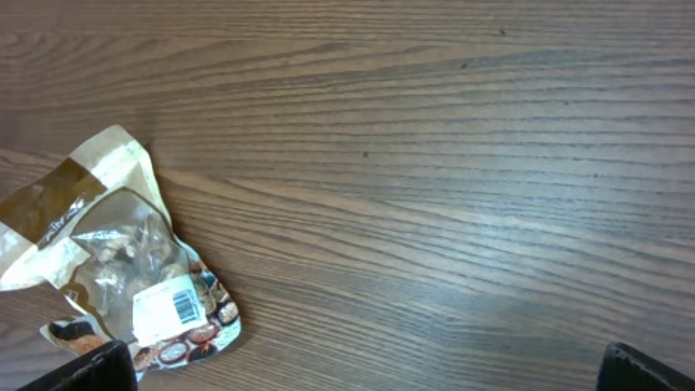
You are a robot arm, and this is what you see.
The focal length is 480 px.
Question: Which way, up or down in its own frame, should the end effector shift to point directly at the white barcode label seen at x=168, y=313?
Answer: down

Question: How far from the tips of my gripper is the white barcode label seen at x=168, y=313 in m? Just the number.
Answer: 0.298

